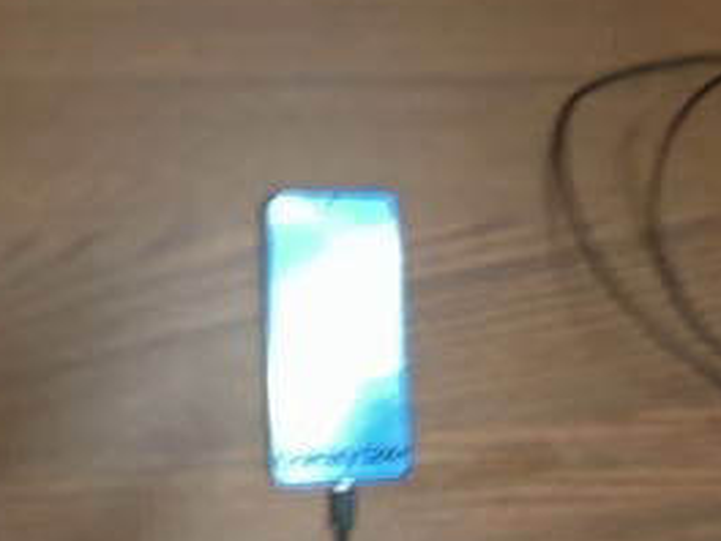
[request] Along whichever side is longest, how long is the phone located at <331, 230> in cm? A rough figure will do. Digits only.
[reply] 16
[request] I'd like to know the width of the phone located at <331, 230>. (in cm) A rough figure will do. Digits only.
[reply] 8
